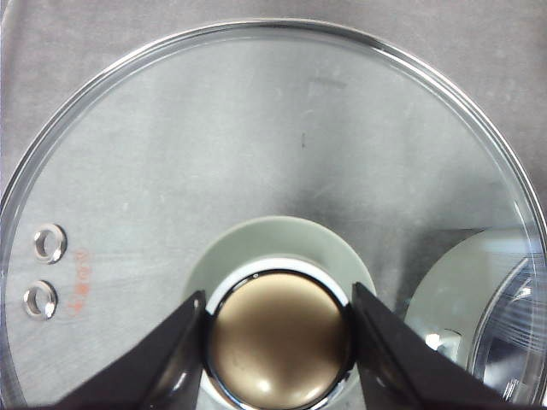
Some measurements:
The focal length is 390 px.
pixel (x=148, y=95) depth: 0.410 m
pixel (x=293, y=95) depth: 0.417 m
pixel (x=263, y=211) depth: 0.399 m
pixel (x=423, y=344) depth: 0.090 m
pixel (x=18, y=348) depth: 0.369 m
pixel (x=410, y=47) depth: 0.429 m
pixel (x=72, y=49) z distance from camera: 0.413 m
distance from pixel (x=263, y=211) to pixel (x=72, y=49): 0.267 m
